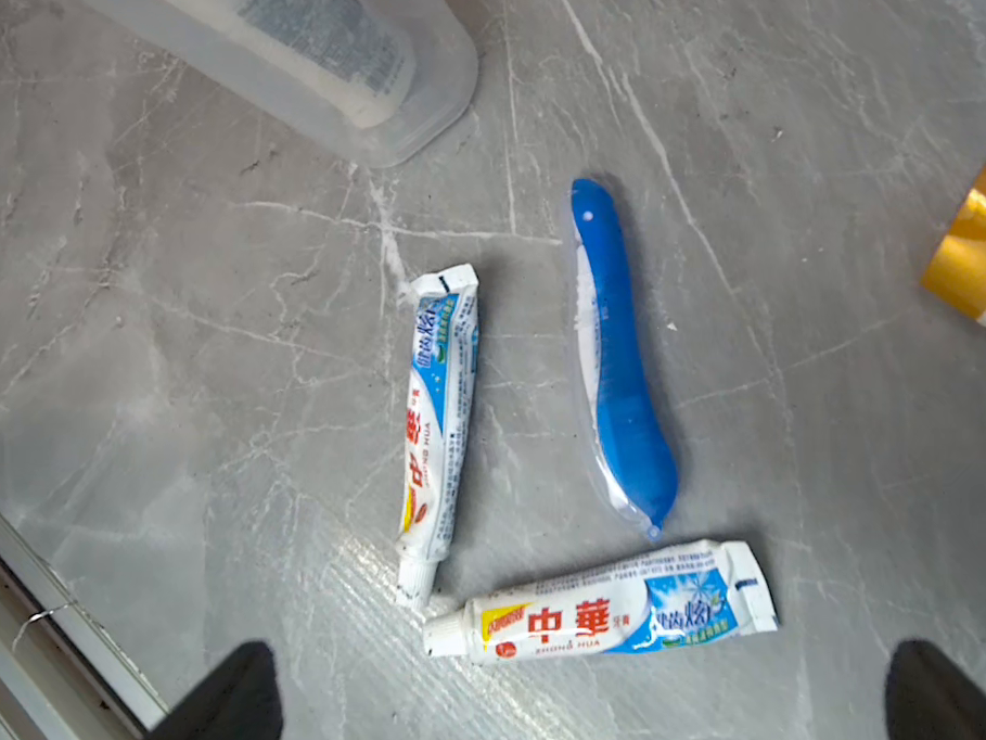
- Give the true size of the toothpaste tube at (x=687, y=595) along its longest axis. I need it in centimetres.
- Best guess, 10.8 centimetres.
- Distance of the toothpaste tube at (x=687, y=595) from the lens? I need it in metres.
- The camera is 0.213 metres from the toothpaste tube at (x=687, y=595).
